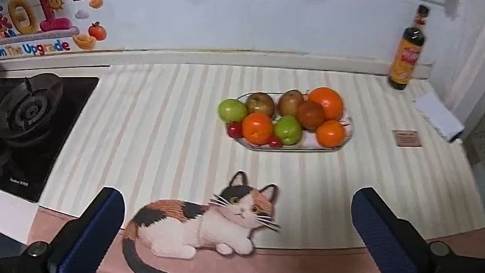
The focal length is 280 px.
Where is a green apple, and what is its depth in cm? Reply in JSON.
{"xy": [233, 110], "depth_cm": 54.9}
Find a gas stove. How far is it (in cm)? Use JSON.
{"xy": [21, 117], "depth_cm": 60.4}
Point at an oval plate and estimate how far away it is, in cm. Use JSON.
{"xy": [338, 146], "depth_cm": 53.1}
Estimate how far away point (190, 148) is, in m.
0.571
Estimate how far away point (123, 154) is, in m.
0.560
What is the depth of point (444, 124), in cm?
57.4
